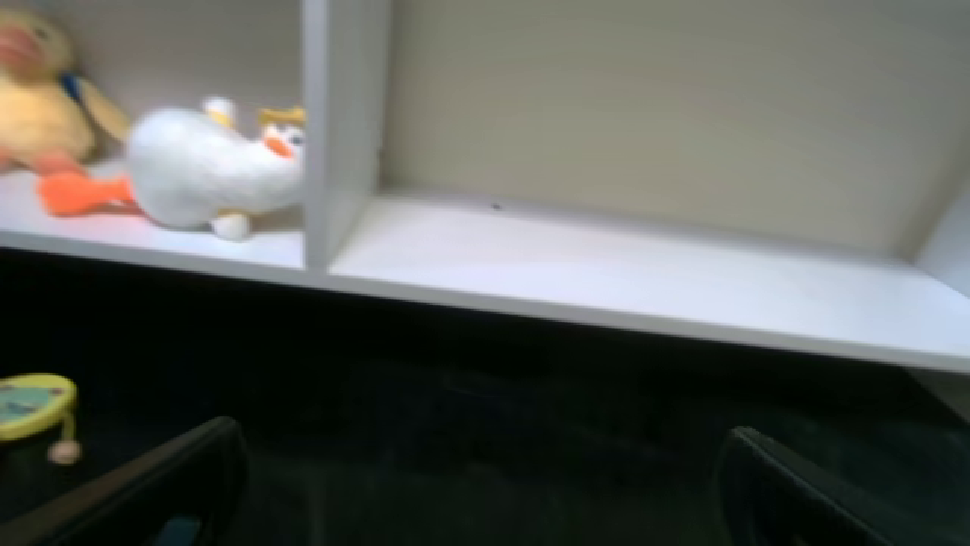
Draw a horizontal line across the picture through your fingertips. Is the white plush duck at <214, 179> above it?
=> Yep
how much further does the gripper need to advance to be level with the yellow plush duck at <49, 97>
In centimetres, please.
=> 30.0 cm
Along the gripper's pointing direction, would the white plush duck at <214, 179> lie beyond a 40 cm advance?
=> Nope
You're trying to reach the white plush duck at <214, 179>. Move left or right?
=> Left
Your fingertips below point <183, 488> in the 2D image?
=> Nope
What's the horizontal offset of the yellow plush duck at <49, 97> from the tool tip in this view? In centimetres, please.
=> Left 32.2 cm
